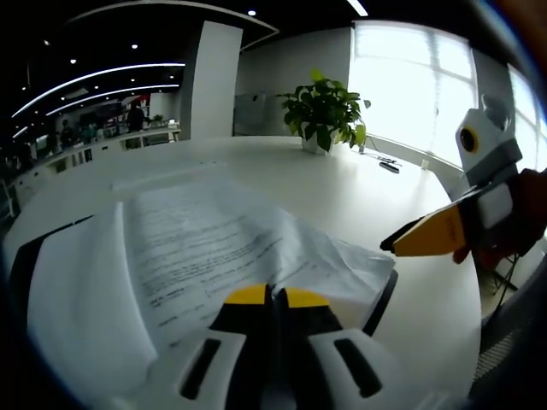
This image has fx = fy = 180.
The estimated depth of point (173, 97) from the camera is 503.6 centimetres.
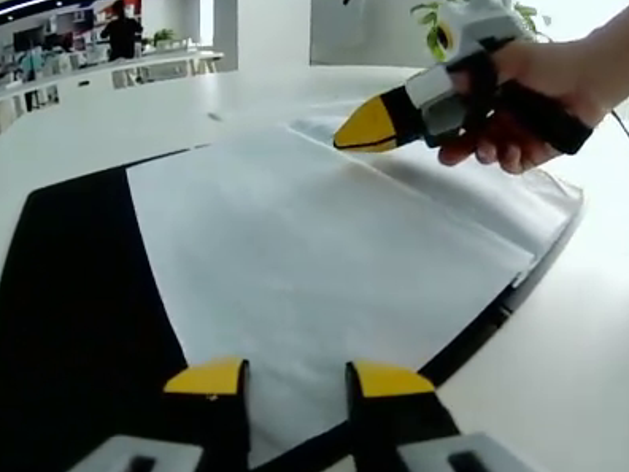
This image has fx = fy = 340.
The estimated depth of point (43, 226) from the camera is 19.9 centimetres.
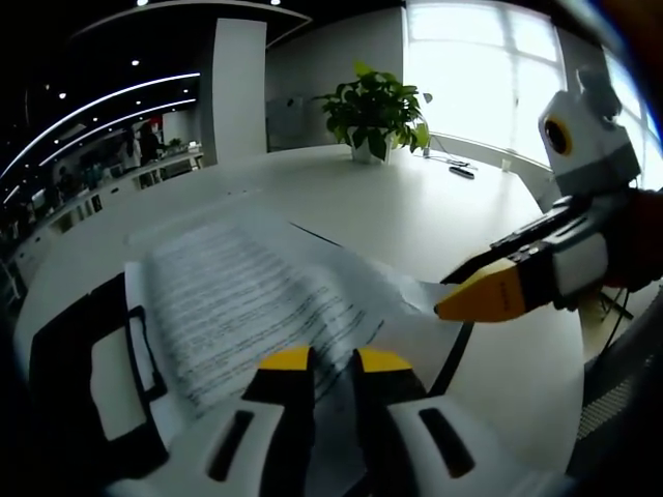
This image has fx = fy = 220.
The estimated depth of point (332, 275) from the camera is 18.2 centimetres.
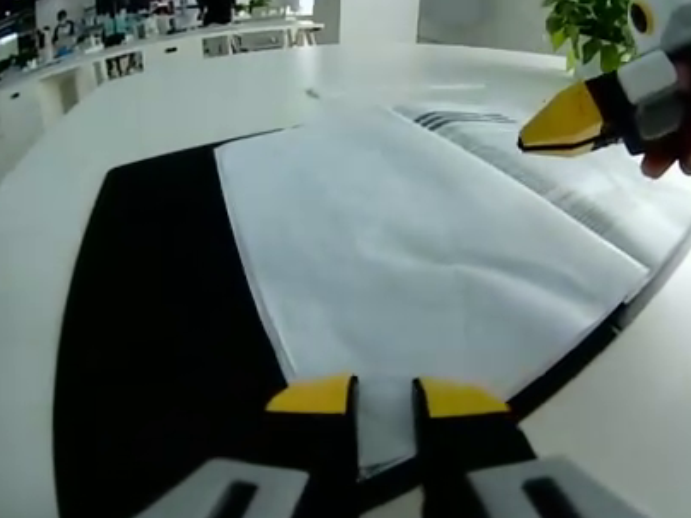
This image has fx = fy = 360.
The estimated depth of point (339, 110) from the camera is 39.0 centimetres.
